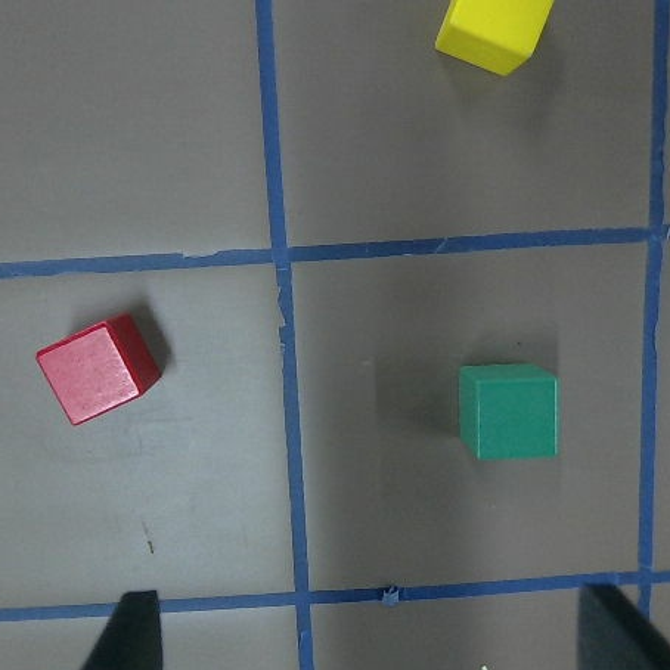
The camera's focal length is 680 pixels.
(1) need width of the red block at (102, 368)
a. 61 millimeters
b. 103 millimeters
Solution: a. 61 millimeters
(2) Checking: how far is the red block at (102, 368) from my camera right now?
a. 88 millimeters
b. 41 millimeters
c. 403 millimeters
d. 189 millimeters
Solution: c. 403 millimeters
